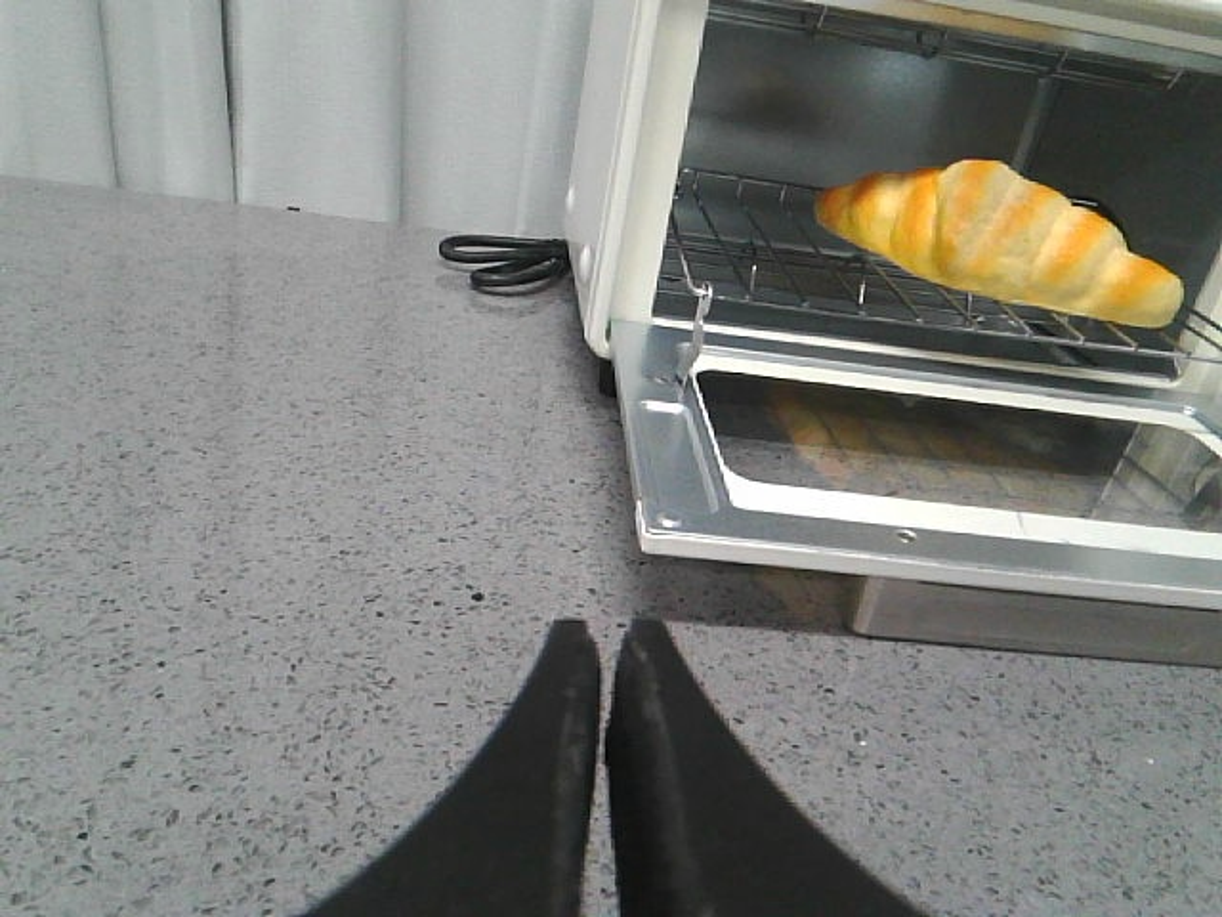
Prompt: Edge to edge, how wide is the bread at (x=974, y=228) (centimetres)? Answer in JSON.
Response: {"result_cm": 5.3}

Prompt: Quick one: depth of the oven at (x=1003, y=459) (centimetres)? Answer in JSON.
Response: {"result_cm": 43.6}

